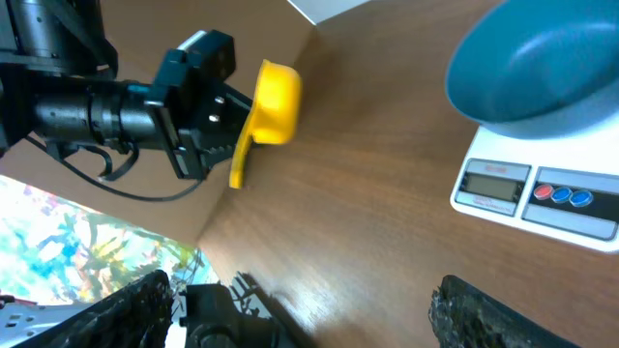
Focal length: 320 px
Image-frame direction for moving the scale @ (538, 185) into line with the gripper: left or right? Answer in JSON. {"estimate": "left"}
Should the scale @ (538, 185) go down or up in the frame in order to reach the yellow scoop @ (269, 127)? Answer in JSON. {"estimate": "up"}
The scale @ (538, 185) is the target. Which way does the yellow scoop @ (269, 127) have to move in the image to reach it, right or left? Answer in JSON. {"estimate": "right"}
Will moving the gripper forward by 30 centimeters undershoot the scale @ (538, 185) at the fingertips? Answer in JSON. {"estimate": false}
